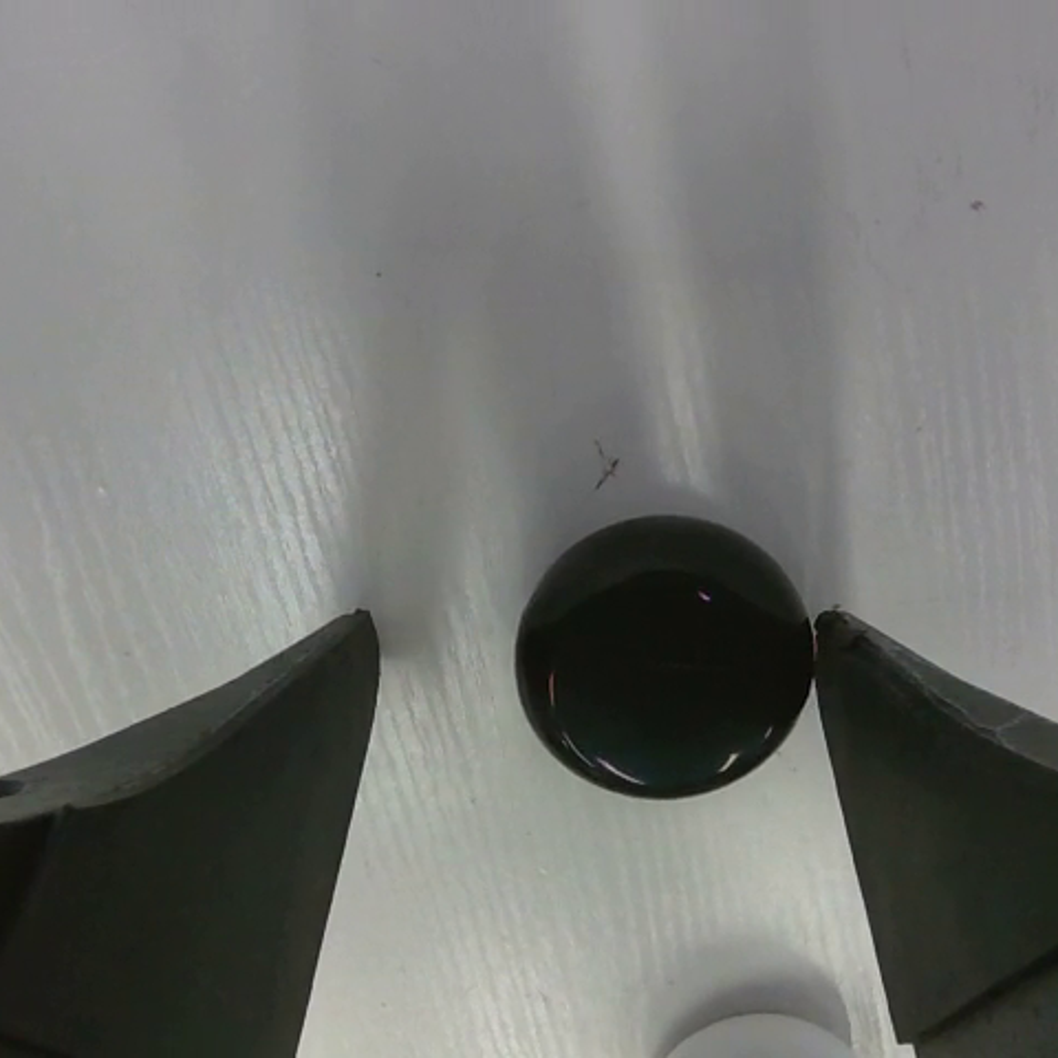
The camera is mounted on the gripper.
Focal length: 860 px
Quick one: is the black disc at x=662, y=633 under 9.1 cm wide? yes
